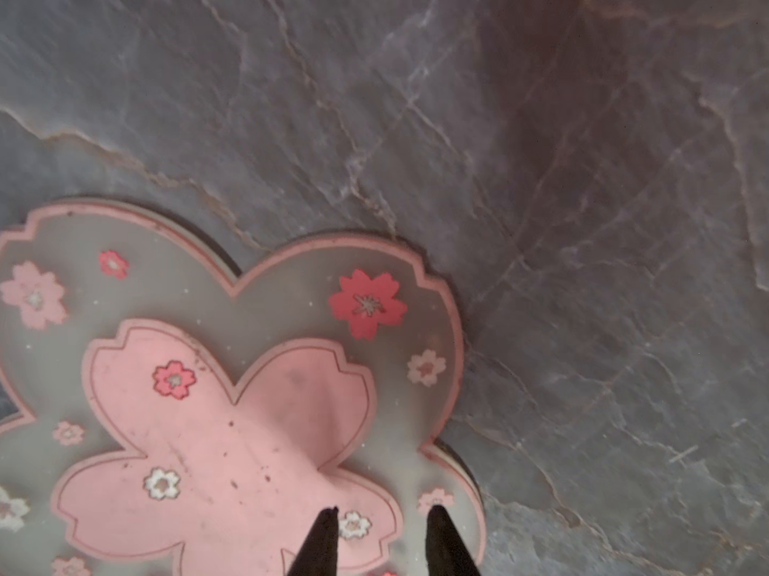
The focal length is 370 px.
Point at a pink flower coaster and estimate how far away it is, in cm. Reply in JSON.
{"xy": [226, 405], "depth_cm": 10.1}
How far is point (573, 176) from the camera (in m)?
0.089
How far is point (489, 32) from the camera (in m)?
0.080
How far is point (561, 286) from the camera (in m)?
0.096
